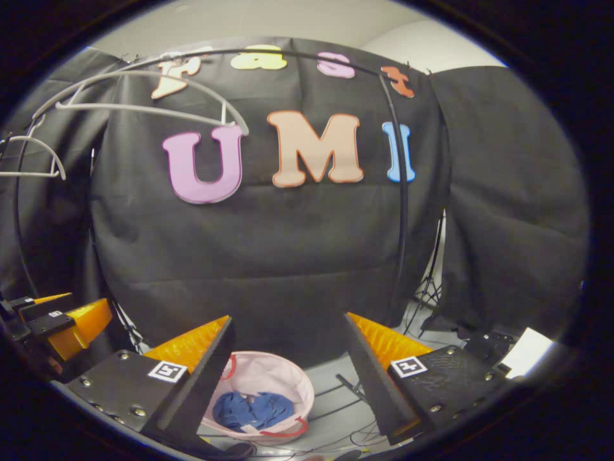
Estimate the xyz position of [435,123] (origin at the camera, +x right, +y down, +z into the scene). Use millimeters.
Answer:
(747, -678, 817)

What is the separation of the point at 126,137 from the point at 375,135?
982 millimetres

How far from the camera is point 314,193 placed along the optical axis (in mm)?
710

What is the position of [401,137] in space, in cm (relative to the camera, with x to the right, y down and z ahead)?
(22.5, -24.2, 39.2)

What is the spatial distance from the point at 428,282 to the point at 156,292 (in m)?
1.521

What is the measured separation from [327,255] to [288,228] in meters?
0.189

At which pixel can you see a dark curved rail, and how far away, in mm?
[402, 192], 414 mm

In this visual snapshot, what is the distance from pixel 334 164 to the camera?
703 mm

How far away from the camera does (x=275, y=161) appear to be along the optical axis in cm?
64.1

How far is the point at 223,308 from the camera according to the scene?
689 mm

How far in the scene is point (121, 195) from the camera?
0.466 metres

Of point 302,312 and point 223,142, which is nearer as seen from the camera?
point 223,142

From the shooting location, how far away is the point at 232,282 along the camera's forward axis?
685 millimetres

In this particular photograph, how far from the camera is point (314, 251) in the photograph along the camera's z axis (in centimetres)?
75.1

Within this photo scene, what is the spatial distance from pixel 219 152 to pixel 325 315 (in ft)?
2.863

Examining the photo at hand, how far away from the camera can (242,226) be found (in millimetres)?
665

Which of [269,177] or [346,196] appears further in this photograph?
[346,196]

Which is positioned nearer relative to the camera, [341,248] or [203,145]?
[203,145]
